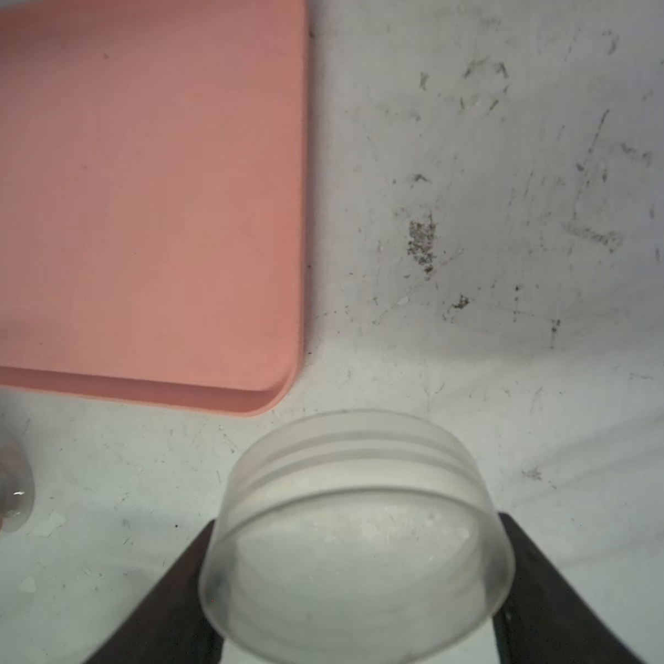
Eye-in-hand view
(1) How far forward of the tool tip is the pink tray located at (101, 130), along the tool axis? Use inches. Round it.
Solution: Estimated 7 in.
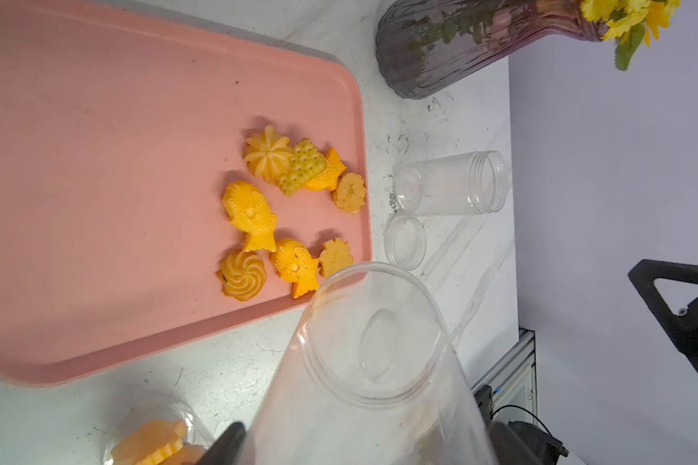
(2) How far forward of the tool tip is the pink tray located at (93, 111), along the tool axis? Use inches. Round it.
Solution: Estimated 7 in.
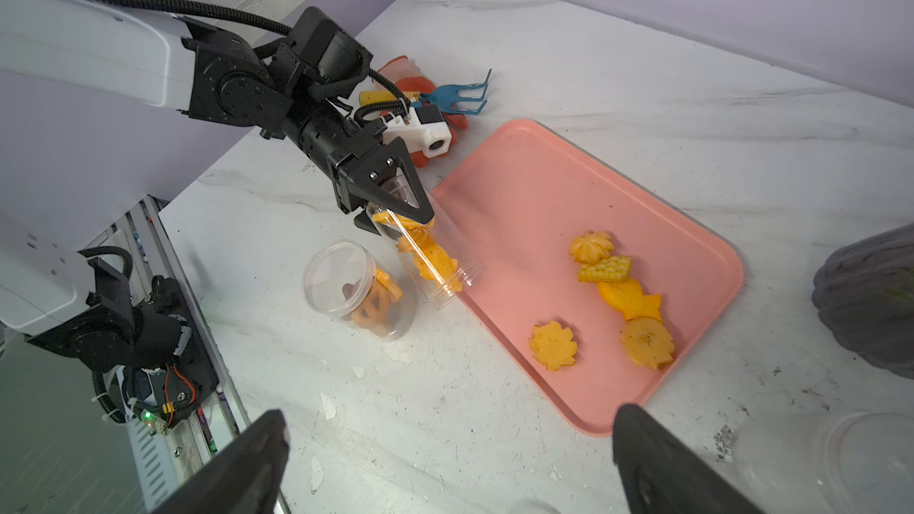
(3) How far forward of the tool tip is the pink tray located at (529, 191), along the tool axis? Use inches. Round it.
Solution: Estimated 13 in.
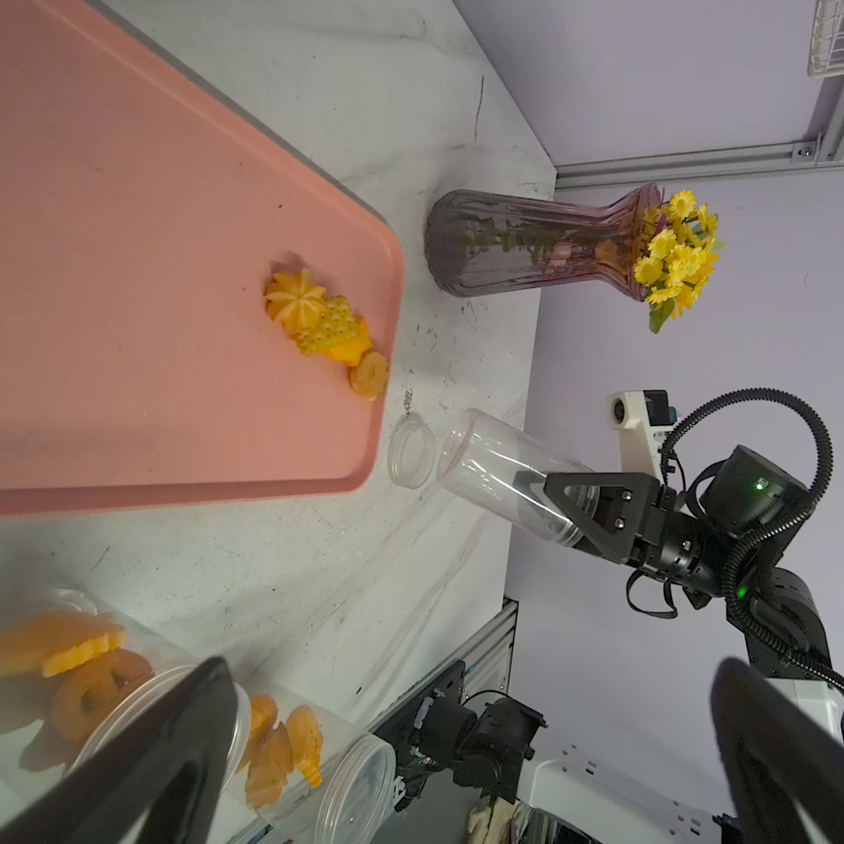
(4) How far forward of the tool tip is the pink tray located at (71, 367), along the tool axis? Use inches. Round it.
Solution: Estimated 6 in.
